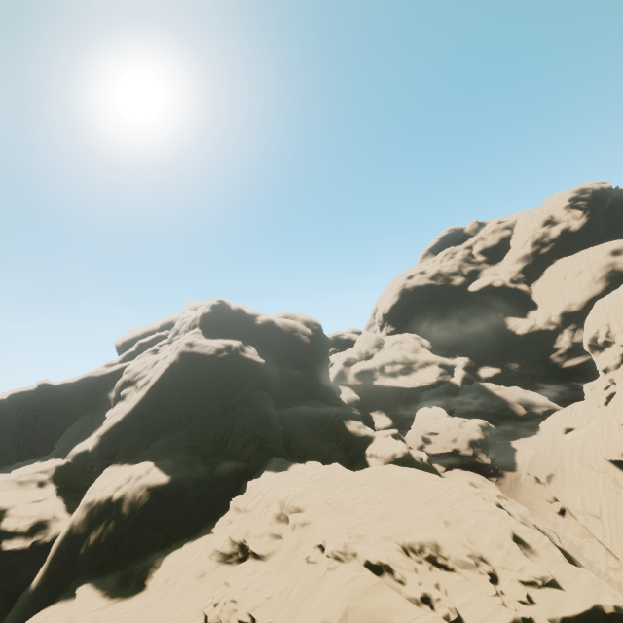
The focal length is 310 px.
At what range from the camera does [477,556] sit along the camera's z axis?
21.3 metres

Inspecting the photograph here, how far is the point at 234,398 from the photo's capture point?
4759cm

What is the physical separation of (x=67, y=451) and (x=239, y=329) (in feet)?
104

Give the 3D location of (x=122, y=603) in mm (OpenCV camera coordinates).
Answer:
(-14474, 22287, 23812)

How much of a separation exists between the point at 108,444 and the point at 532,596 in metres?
43.9

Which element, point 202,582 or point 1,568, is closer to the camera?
point 202,582

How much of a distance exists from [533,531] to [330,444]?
26.4 m

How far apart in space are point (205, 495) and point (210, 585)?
13.6 meters

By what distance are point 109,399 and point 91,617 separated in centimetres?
3142

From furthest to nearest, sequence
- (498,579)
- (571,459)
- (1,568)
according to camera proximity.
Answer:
(571,459), (1,568), (498,579)

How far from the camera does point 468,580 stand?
1947 cm

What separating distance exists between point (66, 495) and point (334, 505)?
32562mm

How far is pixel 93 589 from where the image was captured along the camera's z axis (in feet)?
82.0

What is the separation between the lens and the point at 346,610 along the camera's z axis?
1541cm

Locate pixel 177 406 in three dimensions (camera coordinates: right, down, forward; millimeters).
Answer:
(-19067, 13521, 44375)

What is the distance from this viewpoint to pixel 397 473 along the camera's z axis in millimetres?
35312

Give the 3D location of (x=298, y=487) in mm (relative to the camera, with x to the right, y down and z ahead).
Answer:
(-1199, 16032, 28422)

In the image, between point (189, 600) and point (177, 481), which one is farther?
point (177, 481)

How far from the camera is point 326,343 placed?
73.9m

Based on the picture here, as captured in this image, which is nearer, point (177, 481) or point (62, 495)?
point (177, 481)

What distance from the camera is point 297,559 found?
813 inches

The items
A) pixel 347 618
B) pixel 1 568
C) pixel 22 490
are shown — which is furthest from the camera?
pixel 22 490

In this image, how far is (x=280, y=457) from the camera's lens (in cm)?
4284
